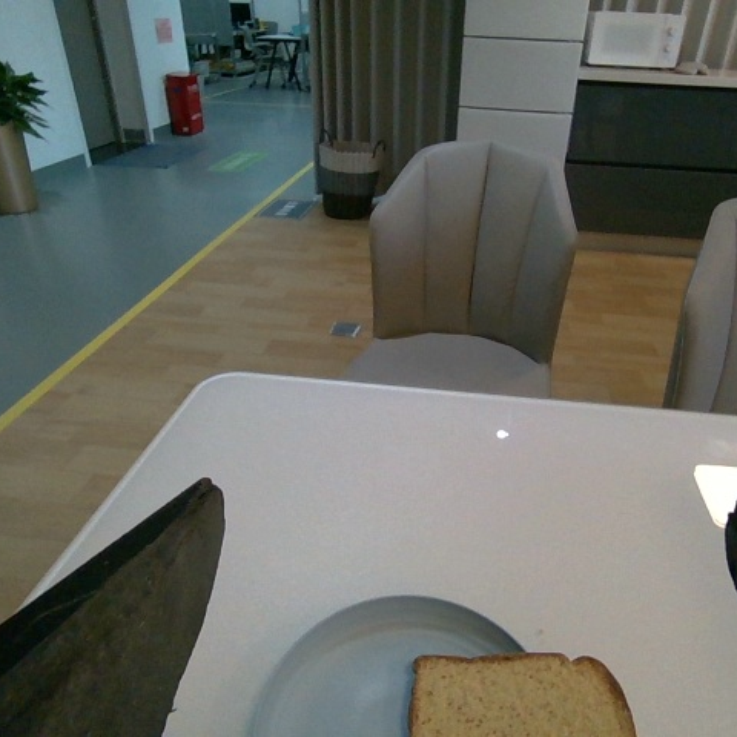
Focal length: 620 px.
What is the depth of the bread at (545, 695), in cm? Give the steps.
True size ≈ 13.7 cm
Opposite edges: (412, 695), (622, 695)
Size in pixels = 622 - 412 = 210 px
Depth = focal length * true size / size in pixels = 620 * 13.7 / 210 = 40.4 cm
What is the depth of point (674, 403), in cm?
103.8
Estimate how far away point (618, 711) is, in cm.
38.6
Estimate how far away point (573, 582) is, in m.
0.515
